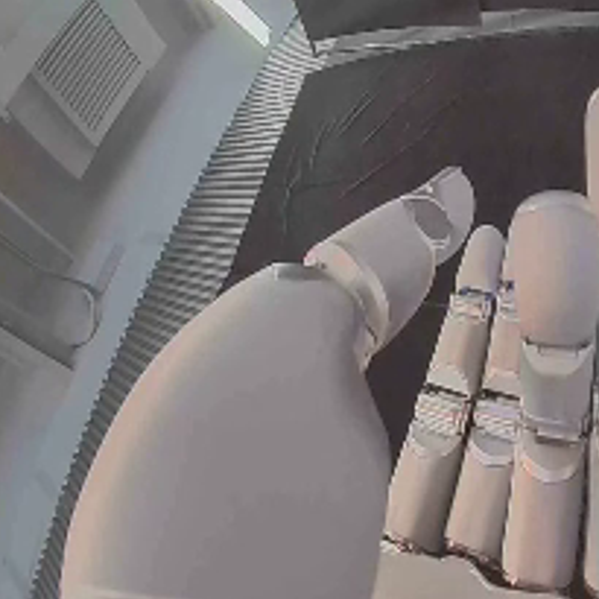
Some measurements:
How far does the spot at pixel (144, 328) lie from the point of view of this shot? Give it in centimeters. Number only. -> 127.3
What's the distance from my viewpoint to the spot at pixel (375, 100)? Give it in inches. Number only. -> 46.0
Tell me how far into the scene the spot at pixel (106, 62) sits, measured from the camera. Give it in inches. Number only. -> 68.6
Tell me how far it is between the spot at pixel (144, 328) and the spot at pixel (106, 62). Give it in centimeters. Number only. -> 120.2
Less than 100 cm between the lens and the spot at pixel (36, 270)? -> No.
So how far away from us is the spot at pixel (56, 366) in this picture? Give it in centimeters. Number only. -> 151.0
